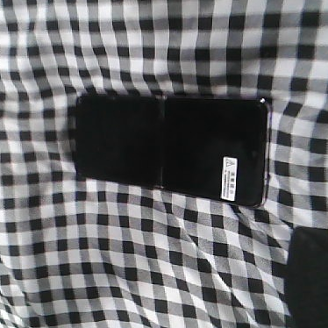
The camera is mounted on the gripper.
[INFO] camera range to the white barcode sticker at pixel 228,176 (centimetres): 31
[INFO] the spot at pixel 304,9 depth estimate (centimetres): 26
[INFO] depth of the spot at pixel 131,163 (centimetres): 35
